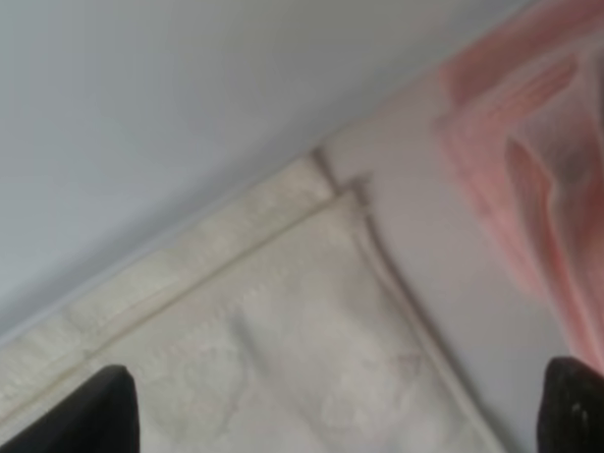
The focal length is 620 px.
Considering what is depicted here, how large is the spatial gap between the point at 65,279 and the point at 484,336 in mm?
149

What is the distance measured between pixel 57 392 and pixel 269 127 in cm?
10.0

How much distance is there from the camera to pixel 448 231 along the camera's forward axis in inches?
8.45

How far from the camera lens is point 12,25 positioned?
156 mm

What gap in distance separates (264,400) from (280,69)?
0.108 metres

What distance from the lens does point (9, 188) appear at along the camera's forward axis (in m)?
0.166

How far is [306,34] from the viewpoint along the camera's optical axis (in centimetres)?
18.0

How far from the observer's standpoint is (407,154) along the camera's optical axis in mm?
201

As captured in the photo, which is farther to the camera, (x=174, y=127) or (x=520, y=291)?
(x=520, y=291)

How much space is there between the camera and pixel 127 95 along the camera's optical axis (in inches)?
6.65

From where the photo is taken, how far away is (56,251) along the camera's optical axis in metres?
0.174

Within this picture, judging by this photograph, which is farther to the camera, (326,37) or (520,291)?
(520,291)

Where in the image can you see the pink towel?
(553,191)

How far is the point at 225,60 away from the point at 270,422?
120 millimetres

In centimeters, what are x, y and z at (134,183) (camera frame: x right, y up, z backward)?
(-4.7, 1.2, -17.6)

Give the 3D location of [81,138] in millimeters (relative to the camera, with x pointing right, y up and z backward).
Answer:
(-59, 23, -168)

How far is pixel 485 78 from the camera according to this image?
0.203m
